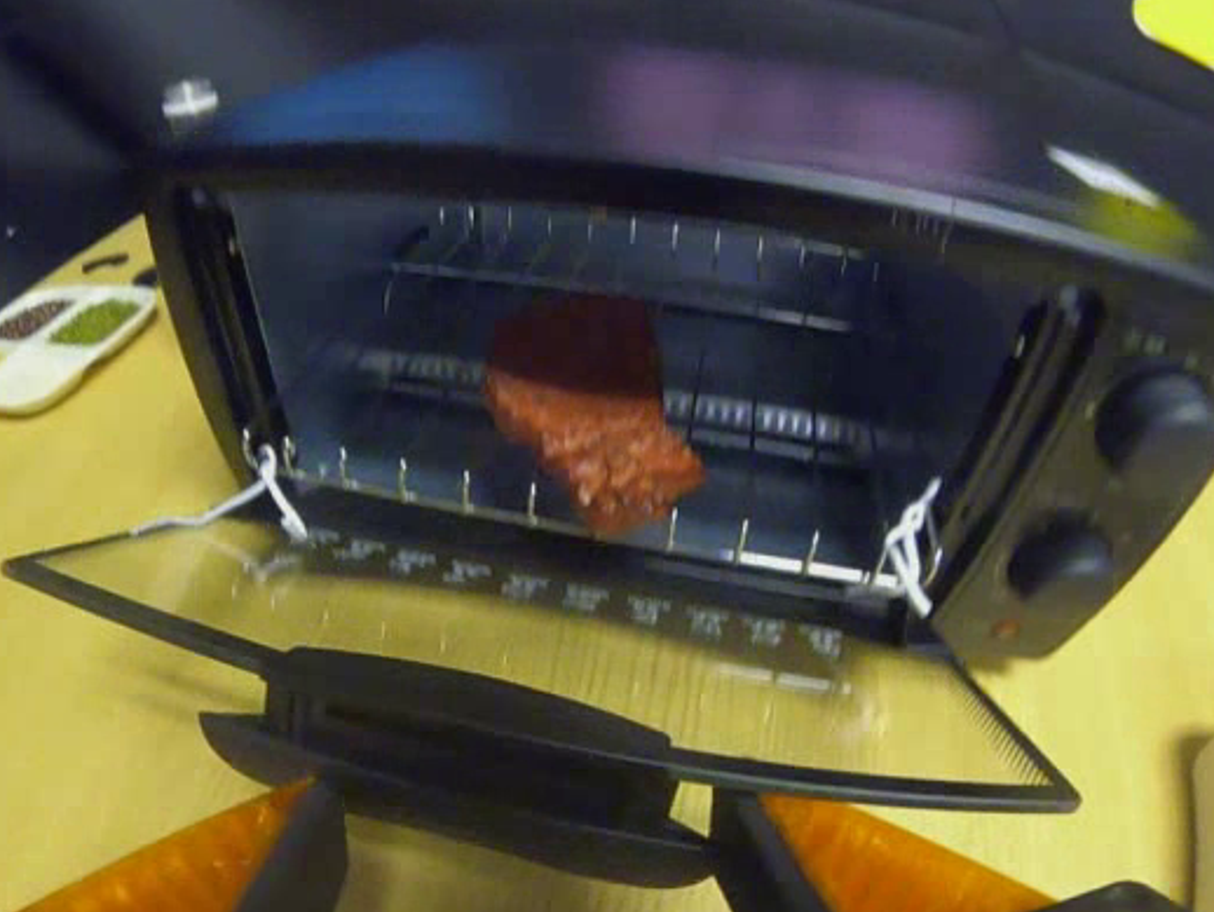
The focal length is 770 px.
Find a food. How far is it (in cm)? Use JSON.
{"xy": [573, 364], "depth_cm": 26.1}
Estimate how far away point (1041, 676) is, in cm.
23.6
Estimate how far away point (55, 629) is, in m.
0.272
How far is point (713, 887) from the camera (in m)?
0.187
